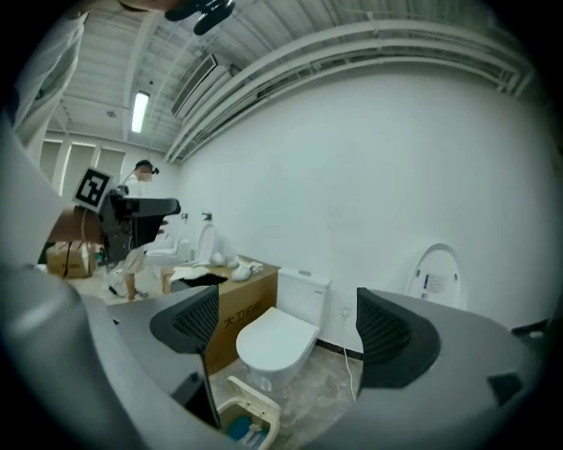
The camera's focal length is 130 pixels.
Which is closer: the spot at pixel <253, 272>, the spot at pixel <356, 256>? -> spot at pixel <356, 256>
How far does the camera sit from the spot at pixel <158, 242>? Use cm. Leave out the unit. -> 202.2
Work out how far the spot at pixel <215, 165> is from the camera's viewpoint. Use cm. Leave out the unit. -> 185.1
Which one is deeper in the image, the spot at pixel <301, 127> or the spot at pixel <346, 221>? -> spot at pixel <301, 127>
What's the depth to the spot at pixel <275, 197>? Use cm. Leave out the unit. -> 119.1
